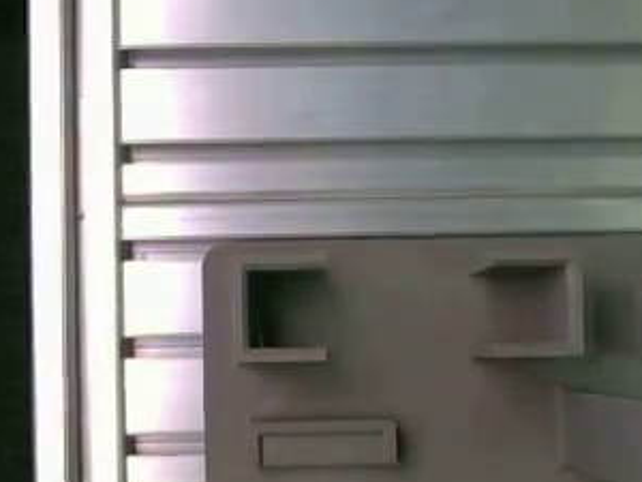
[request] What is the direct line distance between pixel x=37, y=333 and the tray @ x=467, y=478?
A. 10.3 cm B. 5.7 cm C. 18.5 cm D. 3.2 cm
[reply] C
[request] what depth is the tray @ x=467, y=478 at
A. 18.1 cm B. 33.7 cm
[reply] B
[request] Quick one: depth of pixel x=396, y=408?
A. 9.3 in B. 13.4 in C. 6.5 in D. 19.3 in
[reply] B
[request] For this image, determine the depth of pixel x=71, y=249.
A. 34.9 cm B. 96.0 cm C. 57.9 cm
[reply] A
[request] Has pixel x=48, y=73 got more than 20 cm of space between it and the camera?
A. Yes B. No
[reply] A
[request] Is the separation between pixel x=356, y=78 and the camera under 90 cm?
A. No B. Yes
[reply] B
